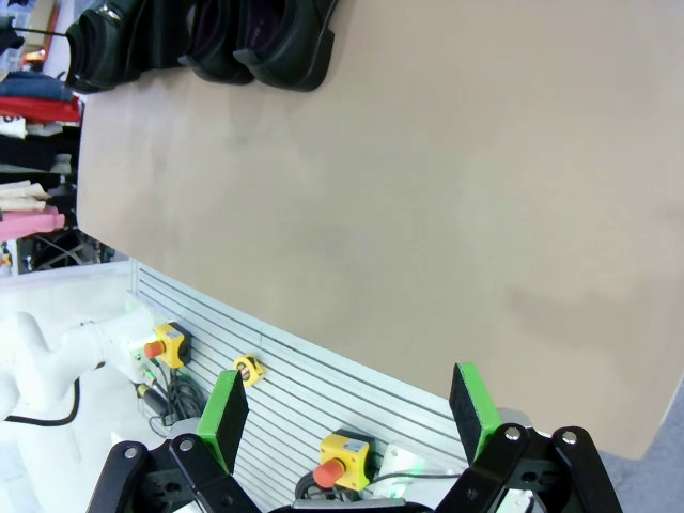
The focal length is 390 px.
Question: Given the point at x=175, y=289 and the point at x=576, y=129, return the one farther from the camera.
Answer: point at x=175, y=289

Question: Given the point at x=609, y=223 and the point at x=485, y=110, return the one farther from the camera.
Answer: point at x=485, y=110

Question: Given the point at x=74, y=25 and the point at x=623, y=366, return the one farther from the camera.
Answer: point at x=74, y=25

